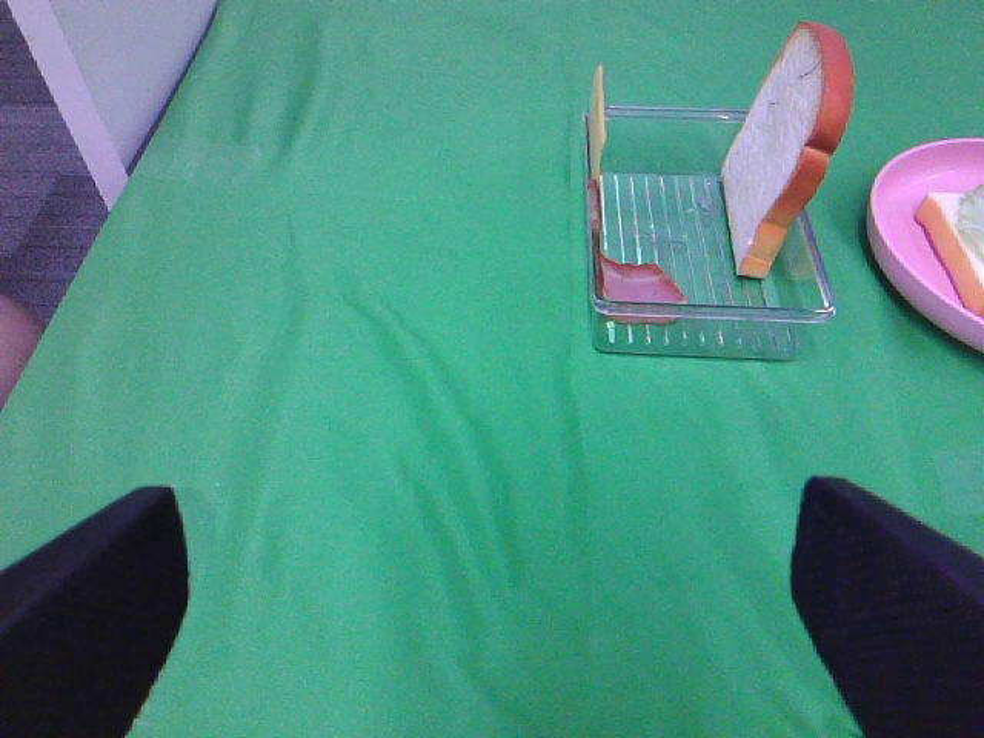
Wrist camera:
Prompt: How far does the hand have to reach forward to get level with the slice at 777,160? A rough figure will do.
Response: 36 cm forward.

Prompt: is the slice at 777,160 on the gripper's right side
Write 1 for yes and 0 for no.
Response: 1

